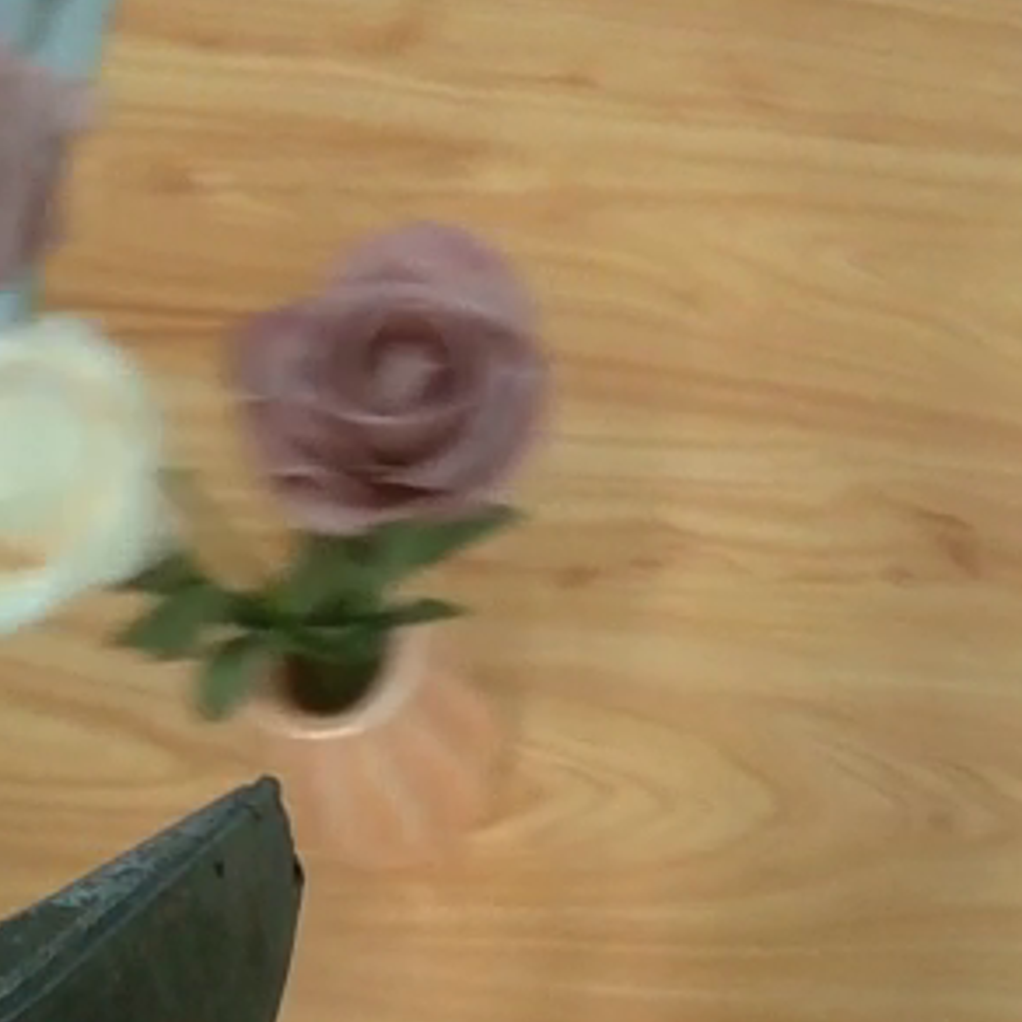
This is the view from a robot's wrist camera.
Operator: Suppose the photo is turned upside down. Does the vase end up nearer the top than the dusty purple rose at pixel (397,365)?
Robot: Yes.
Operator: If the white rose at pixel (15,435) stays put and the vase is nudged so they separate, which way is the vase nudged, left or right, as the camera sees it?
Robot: Right.
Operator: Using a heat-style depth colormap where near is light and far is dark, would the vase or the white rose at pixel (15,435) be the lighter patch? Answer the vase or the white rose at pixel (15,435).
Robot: The white rose.
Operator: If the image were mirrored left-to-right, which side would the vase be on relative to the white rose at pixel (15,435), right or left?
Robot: Left.
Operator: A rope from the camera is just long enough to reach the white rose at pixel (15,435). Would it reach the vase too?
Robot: No.
